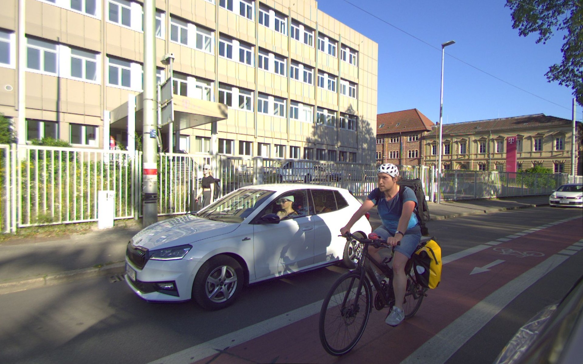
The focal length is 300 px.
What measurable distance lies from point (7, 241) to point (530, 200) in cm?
2579

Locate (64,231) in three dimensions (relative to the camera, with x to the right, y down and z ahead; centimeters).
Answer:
(-520, 119, 704)

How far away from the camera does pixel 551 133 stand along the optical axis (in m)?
50.0

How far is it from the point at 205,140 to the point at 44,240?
23092mm

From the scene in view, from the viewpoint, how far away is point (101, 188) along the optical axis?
815 cm

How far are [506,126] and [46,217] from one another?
65.9m

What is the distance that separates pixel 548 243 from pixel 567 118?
193 ft

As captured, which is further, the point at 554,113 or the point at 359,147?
the point at 554,113

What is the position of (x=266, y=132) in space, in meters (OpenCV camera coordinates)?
(-2.27, -4.89, 32.92)

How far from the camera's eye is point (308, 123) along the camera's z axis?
1477 inches

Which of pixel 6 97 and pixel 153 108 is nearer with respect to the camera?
pixel 153 108

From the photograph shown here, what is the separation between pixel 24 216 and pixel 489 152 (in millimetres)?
66497

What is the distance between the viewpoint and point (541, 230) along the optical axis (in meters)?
8.90

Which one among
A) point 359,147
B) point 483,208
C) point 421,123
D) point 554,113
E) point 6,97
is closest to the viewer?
point 483,208

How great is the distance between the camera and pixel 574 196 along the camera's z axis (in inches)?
681

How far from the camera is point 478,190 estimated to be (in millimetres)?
19878

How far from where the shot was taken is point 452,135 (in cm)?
6128

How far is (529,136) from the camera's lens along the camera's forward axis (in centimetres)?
5206

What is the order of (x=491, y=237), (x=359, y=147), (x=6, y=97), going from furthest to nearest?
(x=359, y=147)
(x=6, y=97)
(x=491, y=237)

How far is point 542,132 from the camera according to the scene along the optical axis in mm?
50711

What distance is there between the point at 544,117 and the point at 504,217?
181ft

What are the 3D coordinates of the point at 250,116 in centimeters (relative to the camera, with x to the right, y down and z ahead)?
(-385, -629, 3163)
